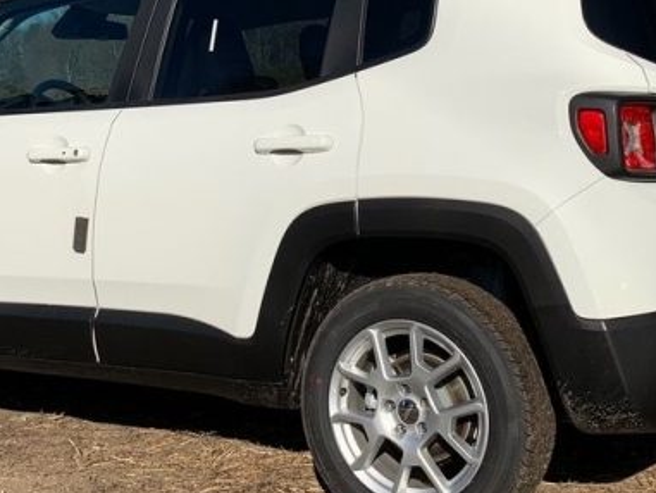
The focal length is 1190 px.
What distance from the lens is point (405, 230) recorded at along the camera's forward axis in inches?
144

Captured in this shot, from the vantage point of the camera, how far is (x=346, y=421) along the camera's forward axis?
385cm

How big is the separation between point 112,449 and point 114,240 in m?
1.05

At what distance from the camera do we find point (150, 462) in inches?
183

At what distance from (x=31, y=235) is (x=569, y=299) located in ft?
6.73

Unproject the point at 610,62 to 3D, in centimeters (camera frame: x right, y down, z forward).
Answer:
(83, -54, 351)

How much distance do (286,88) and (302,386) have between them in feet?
3.23

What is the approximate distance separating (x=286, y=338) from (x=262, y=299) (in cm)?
15

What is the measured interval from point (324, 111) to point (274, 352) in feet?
2.67

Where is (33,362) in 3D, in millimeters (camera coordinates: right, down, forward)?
(-1123, 442, 4547)

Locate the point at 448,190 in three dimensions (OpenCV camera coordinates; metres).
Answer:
(0.36, -0.17, 3.60)

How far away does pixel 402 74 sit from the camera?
3748mm

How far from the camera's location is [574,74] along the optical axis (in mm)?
3495

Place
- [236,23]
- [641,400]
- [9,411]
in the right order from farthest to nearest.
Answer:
[9,411]
[236,23]
[641,400]

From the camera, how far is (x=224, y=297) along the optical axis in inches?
158

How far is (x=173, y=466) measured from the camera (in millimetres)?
4593

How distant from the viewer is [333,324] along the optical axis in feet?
12.5

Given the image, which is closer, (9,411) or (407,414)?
(407,414)

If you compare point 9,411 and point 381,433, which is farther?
point 9,411

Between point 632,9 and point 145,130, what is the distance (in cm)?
171

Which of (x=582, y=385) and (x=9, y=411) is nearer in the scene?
(x=582, y=385)

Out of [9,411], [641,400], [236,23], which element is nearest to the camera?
[641,400]

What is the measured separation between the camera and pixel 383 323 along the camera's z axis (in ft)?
12.3
